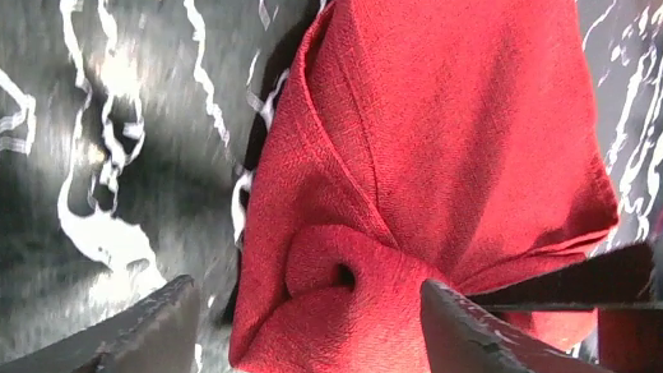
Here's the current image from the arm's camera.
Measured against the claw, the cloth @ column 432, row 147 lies right.
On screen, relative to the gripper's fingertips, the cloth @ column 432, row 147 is higher.
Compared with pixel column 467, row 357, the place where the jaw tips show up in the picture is higher.
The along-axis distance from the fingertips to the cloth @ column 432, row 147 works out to 0.083 meters.
